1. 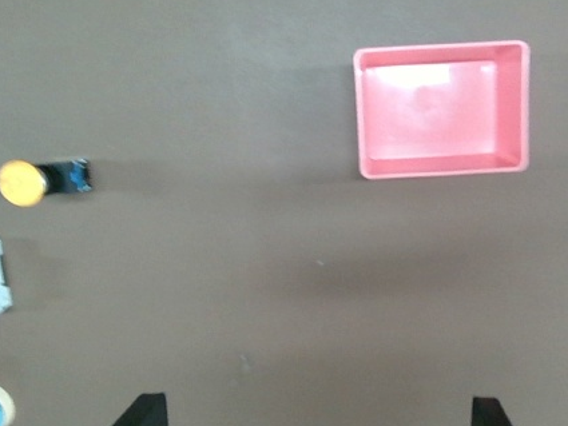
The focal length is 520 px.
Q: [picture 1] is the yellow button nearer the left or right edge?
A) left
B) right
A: A)
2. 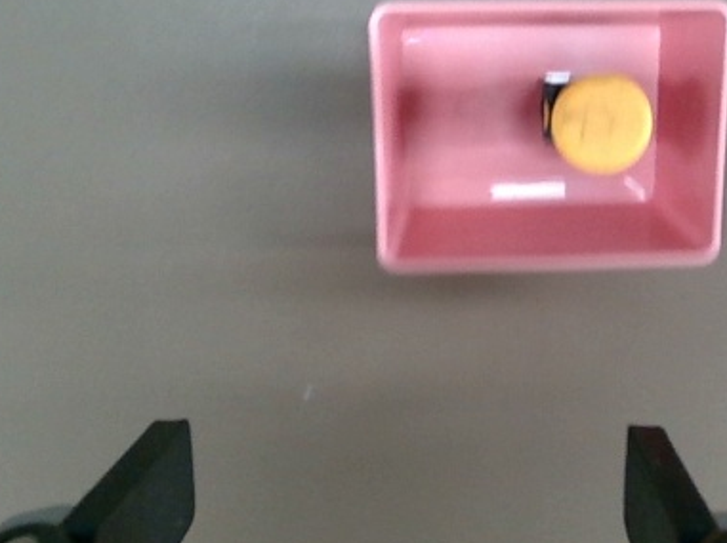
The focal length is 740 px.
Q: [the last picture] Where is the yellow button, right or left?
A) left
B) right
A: B)
